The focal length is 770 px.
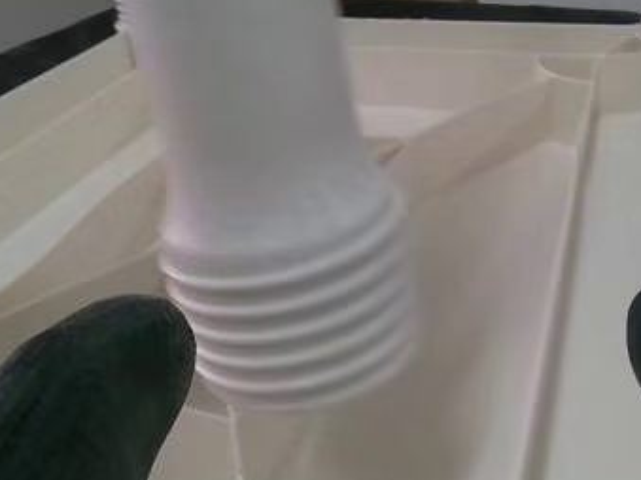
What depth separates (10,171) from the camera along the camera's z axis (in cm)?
31.8

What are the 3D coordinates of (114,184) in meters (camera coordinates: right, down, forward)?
(-0.085, -0.023, 0.320)

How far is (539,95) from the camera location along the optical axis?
1.083ft

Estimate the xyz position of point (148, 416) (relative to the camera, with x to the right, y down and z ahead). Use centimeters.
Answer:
(-1.9, 2.0, 8.7)

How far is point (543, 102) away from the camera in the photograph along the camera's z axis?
0.33 meters

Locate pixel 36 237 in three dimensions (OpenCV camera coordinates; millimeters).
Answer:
(-107, -1, 294)

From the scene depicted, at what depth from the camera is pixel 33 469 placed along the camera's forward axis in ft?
0.22

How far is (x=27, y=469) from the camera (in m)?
0.07

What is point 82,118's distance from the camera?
1.182 ft

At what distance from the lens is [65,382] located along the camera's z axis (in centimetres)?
7.3

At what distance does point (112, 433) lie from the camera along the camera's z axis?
0.08 metres

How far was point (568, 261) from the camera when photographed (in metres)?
0.22
